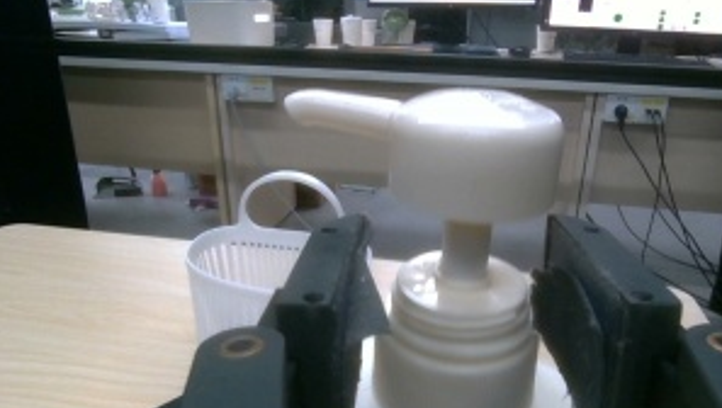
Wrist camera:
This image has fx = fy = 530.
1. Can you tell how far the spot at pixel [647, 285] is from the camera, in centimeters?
7.3
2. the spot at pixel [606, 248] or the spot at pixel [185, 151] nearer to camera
spot at pixel [606, 248]
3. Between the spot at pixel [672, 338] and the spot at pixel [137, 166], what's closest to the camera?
spot at pixel [672, 338]
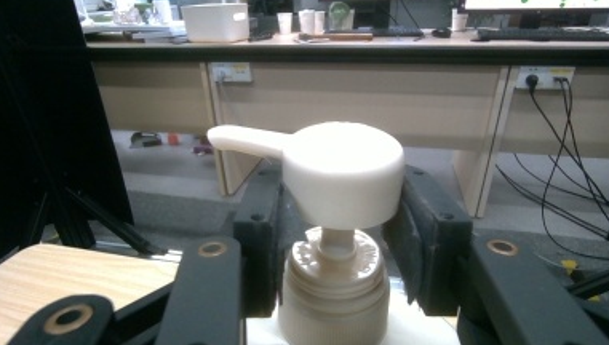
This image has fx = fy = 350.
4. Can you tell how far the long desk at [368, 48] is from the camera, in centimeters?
85.9
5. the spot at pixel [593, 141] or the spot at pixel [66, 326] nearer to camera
spot at pixel [66, 326]
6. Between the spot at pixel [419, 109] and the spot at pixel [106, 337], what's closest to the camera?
spot at pixel [106, 337]
